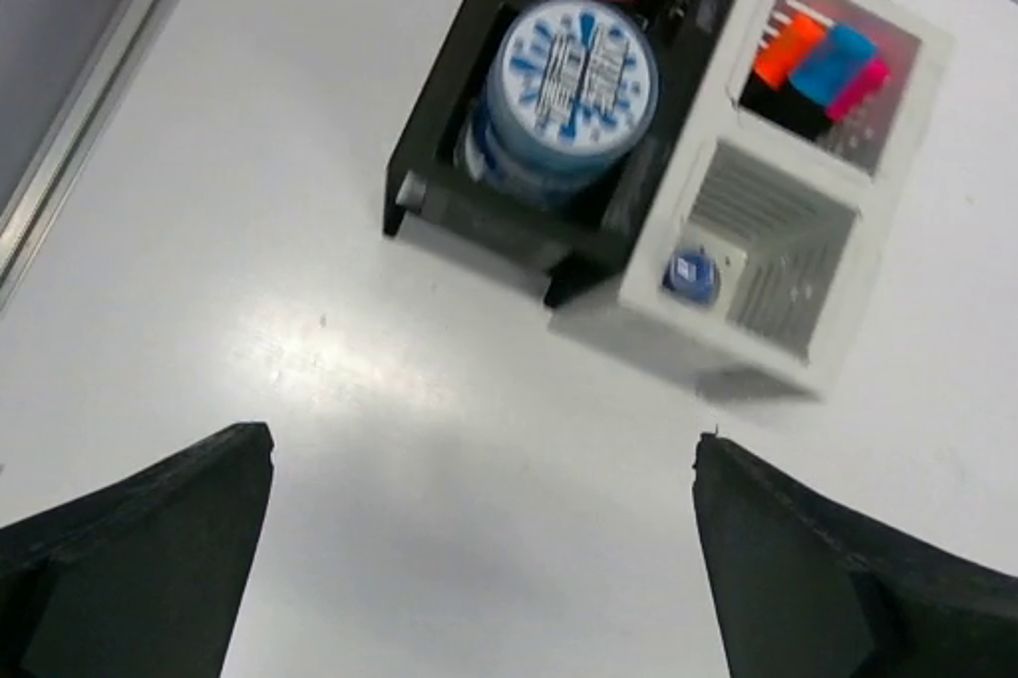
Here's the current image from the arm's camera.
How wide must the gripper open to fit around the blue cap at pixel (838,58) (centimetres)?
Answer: 2.3 centimetres
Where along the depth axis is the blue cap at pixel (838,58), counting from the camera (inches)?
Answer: 14.3 inches
